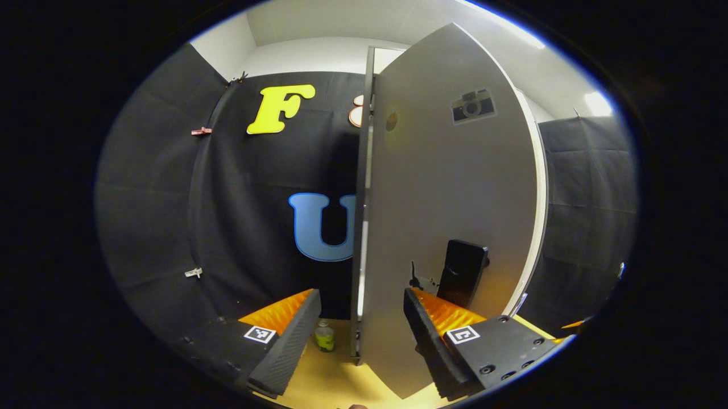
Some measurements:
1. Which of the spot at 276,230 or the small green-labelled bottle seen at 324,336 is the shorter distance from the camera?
I'd say the small green-labelled bottle seen at 324,336.
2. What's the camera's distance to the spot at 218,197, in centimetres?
59.6 centimetres.
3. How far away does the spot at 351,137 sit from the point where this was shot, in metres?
Roughly 0.719 metres from the viewpoint.
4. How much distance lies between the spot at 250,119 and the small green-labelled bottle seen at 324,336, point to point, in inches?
Around 39.5 inches.
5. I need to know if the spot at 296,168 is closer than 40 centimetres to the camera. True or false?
false
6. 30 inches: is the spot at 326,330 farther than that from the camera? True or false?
false
